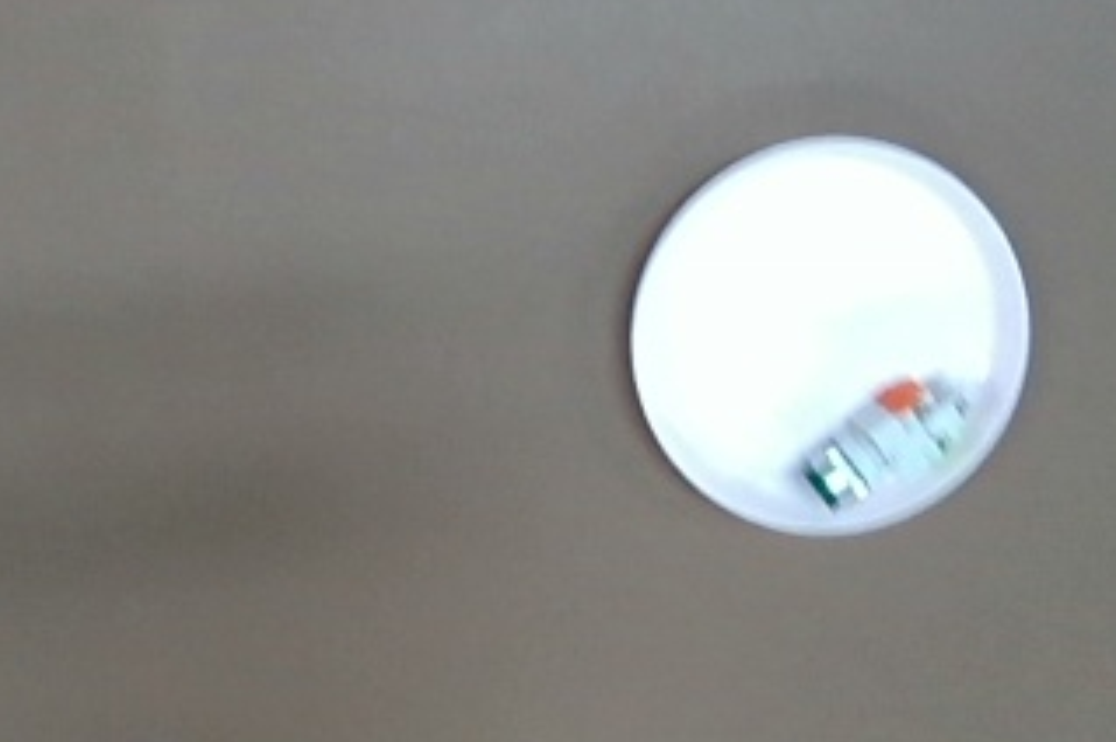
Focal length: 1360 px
the plate physical width (mm): 187
